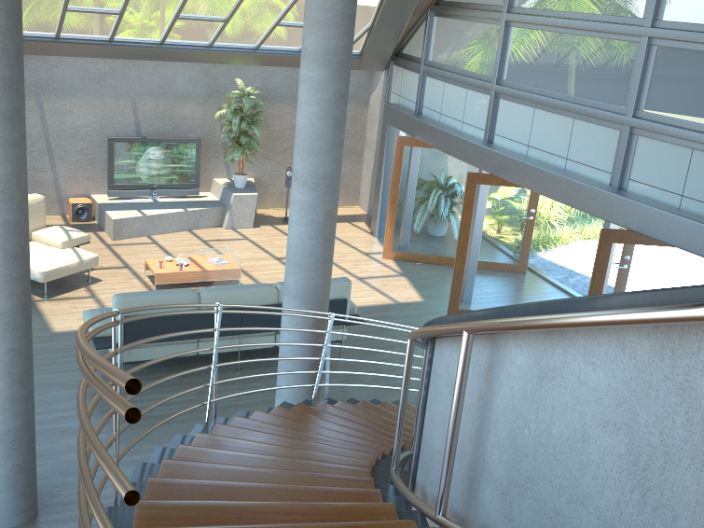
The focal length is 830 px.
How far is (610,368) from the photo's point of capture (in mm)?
2121

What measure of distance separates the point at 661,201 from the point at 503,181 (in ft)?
8.20

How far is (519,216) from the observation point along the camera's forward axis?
1067 cm

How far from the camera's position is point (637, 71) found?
8.45 m

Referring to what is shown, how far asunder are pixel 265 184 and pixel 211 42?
10.9 ft

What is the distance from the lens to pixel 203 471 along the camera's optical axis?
367 cm

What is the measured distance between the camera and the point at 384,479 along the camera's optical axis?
4018 millimetres

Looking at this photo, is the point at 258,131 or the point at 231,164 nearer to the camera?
the point at 258,131

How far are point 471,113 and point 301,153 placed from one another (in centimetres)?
571

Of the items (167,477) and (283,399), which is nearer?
(167,477)

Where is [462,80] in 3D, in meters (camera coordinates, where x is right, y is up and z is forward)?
(1.53, 2.54, 11.55)

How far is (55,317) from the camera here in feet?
32.1

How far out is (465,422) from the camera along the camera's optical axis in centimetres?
301

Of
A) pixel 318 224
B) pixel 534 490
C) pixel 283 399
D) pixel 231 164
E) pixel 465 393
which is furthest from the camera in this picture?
pixel 231 164

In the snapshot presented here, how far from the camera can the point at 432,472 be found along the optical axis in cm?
346

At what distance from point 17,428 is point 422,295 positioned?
693 cm

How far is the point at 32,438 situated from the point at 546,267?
7040mm

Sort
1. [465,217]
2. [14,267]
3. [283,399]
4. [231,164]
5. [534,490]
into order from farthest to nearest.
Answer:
[231,164], [465,217], [283,399], [14,267], [534,490]

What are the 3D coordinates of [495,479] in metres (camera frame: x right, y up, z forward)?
(0.47, -0.71, 2.72)

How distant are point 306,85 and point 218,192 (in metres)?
8.68

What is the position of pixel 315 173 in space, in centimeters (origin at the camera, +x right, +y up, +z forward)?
(-28, 69, 625)

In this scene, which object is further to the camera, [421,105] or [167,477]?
[421,105]

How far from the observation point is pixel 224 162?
14.9 meters
